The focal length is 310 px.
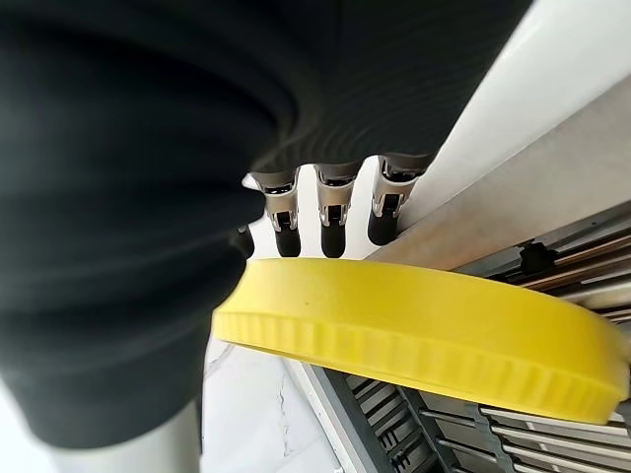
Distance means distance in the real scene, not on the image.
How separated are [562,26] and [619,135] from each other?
1.35 inches

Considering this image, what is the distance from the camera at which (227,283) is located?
7.1 centimetres

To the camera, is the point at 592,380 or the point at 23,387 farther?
the point at 592,380

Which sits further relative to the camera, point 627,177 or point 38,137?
point 627,177

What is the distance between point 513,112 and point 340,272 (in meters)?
0.081

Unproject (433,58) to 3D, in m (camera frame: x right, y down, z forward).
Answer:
(0.026, -0.038, 0.062)

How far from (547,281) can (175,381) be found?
6.05 inches

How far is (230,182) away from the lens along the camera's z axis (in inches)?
2.50

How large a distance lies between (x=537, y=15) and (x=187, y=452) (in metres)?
0.153

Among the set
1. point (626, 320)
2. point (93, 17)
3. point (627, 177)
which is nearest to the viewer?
point (93, 17)

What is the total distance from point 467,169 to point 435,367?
8.5cm

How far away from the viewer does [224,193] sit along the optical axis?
63mm

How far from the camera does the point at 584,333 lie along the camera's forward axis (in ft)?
0.334

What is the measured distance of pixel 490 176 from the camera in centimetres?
12.5

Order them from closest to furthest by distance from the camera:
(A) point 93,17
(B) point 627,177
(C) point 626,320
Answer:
(A) point 93,17 < (B) point 627,177 < (C) point 626,320

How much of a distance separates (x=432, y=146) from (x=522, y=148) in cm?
4.2

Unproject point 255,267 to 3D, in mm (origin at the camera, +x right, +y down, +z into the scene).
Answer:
(-20, 7, 136)

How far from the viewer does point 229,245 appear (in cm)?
7.2

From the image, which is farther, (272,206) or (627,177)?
(272,206)

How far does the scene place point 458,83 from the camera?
7.0 centimetres

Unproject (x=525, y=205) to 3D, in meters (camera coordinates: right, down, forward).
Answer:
(0.084, -0.017, 0.116)

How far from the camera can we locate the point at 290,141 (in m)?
0.078

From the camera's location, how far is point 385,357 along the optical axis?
103 mm
